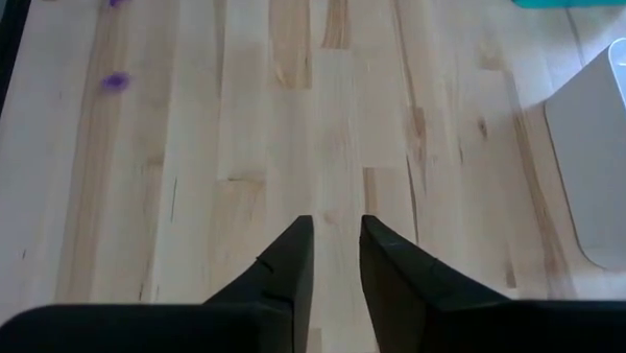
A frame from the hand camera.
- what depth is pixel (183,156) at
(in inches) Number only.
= 11.7
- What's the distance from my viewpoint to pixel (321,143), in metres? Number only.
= 0.317
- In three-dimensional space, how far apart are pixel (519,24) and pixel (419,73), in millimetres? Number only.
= 148
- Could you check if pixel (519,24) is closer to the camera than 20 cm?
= No.
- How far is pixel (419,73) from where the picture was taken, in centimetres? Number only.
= 35.3
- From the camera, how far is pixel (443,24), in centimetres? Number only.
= 37.6
